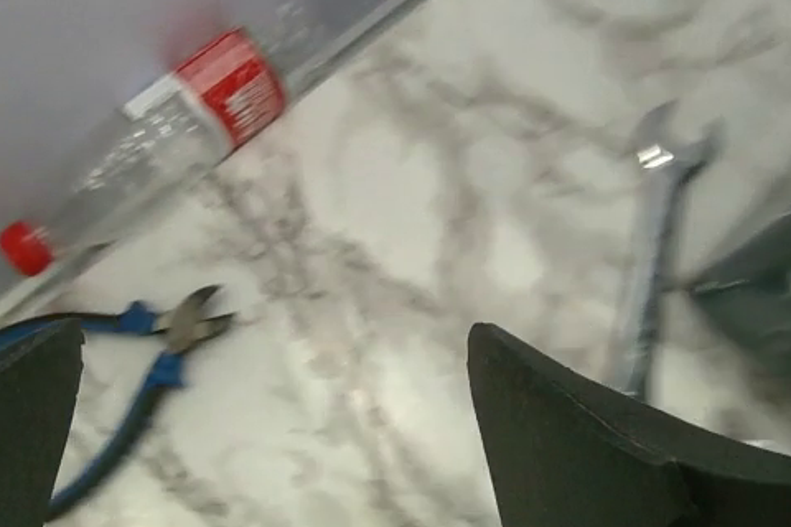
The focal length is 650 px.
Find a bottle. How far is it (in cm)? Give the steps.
Pixel: (205, 109)
Endpoints: (6, 258), (317, 25)
Apparent span = sqrt((317 - 6)^2 + (258 - 25)^2) = 389 px
Real span ≈ 23.8 cm
Depth = focal length * real span / apparent span = 650 * 23.8 / 389 = 39.8 cm
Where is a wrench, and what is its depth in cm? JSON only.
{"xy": [669, 165], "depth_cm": 36.5}
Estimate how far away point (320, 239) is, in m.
0.38
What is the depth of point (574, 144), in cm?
38.2
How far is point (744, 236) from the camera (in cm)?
35.1
